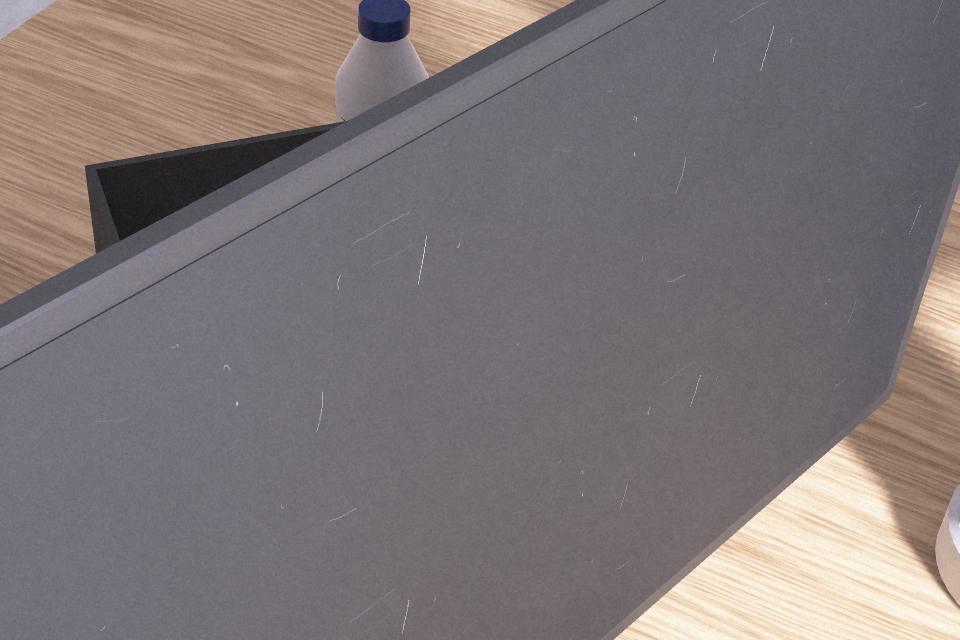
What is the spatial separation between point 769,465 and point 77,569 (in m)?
0.404

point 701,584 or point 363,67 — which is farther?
point 363,67

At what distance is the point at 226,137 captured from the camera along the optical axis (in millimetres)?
1110

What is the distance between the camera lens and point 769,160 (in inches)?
21.92

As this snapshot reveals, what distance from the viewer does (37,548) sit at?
0.370 meters

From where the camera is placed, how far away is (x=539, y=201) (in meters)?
0.457

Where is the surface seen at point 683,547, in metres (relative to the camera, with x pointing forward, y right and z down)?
(0.695, 0.086, 0.096)

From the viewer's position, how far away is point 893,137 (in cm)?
63.1

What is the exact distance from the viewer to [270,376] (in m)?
0.403

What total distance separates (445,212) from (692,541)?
0.317 metres

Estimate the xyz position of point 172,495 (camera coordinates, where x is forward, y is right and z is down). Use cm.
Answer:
(39.9, -7.5, 4.3)

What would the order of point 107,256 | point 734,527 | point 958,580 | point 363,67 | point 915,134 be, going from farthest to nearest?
point 363,67, point 958,580, point 734,527, point 915,134, point 107,256

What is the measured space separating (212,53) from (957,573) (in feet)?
2.105

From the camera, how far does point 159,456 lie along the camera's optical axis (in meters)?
0.387

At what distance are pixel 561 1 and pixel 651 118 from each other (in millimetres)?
806

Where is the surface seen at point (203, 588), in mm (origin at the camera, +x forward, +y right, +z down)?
(431, -73, 70)

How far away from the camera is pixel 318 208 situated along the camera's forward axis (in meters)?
0.383

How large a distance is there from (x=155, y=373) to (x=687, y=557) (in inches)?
15.11

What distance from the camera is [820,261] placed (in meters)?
0.641

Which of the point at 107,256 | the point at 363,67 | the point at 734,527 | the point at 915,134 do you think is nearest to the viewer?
the point at 107,256

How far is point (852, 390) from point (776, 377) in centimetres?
9.9

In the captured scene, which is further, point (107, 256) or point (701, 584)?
point (701, 584)

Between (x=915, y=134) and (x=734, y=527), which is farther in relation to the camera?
(x=734, y=527)
